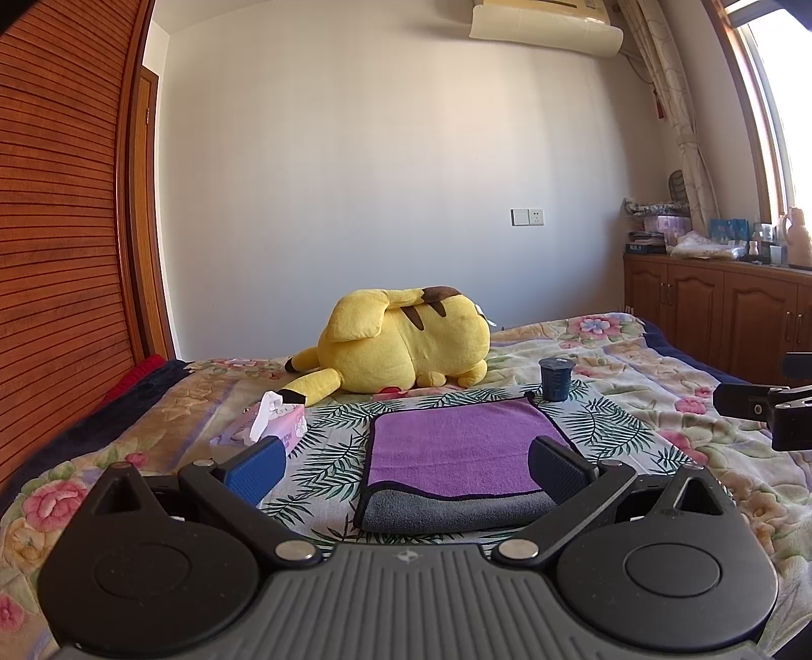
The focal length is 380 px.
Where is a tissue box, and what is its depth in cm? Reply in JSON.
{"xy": [289, 427], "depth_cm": 51.9}
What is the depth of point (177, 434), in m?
0.572
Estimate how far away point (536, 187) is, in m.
1.673
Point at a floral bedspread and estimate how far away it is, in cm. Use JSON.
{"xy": [666, 397], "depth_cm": 61.1}
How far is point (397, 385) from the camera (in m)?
0.780
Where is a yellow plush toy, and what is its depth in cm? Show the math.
Position in the image: (379, 340)
Endpoints: (376, 289), (387, 386)
Apparent size = √((387 - 376)² + (386 - 289)²) = 98 px
True size ≈ 20.7 cm
Distance = focal length × true size / apparent size = 380 × 20.7 / 98 = 80.3 cm
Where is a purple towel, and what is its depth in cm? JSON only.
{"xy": [441, 468], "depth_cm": 45.6}
